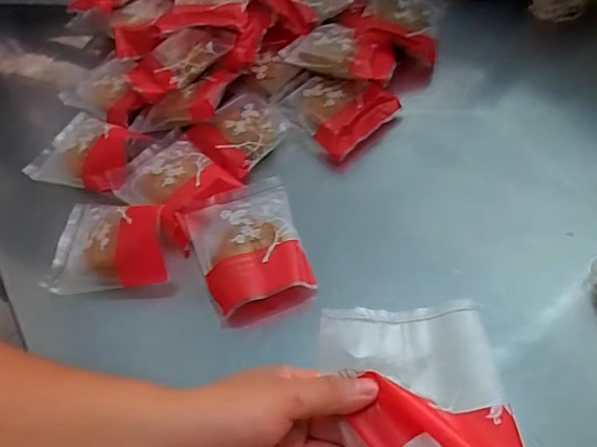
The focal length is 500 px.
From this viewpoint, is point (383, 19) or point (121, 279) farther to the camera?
point (383, 19)

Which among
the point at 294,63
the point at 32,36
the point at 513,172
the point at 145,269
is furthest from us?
the point at 32,36

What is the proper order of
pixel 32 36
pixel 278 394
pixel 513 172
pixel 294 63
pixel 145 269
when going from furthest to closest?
1. pixel 32 36
2. pixel 294 63
3. pixel 513 172
4. pixel 145 269
5. pixel 278 394

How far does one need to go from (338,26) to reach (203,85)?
0.599ft

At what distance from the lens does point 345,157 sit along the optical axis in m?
0.55

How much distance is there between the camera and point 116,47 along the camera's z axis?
0.63 meters

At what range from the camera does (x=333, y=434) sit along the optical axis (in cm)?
29.4

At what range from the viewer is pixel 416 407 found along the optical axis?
27.5 centimetres

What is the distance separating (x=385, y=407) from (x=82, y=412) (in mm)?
166

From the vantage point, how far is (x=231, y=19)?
1.899ft

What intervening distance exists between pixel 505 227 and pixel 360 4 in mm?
341

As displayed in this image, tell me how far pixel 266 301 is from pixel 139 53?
37.4 centimetres

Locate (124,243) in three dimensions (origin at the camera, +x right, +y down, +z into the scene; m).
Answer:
(-0.168, 0.019, 0.480)

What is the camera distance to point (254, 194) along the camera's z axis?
1.705ft

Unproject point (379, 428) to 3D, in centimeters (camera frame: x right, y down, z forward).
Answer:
(4.6, 11.5, 28.1)

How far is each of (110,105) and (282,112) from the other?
20.3 cm

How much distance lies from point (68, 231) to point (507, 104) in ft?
1.67

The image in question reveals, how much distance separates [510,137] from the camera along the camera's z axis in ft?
1.79

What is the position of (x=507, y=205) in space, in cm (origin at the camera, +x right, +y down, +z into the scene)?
(21.0, -1.8, 50.1)

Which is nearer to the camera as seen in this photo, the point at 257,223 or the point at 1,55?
the point at 257,223

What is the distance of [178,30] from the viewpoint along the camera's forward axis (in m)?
0.59

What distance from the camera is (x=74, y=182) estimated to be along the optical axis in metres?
0.55

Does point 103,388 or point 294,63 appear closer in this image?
point 103,388
